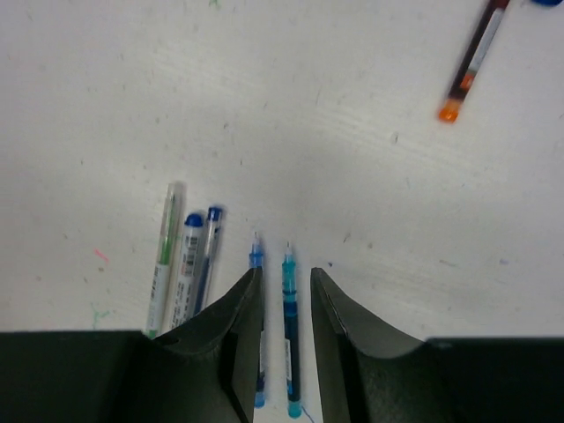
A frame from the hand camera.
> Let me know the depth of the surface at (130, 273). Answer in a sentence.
Judging by eye, the surface at (130, 273) is 23.7 cm from the camera.
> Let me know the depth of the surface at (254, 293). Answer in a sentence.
Judging by eye, the surface at (254, 293) is 11.2 cm from the camera.
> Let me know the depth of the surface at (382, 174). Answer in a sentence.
Judging by eye, the surface at (382, 174) is 20.5 cm from the camera.
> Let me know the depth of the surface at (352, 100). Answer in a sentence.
Judging by eye, the surface at (352, 100) is 19.9 cm from the camera.
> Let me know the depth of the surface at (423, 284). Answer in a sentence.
Judging by eye, the surface at (423, 284) is 21.5 cm from the camera.
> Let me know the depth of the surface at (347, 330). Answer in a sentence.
Judging by eye, the surface at (347, 330) is 8.1 cm from the camera.
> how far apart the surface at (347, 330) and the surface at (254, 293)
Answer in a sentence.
In the real scene, the surface at (347, 330) and the surface at (254, 293) are separated by 4.0 cm, point to point.
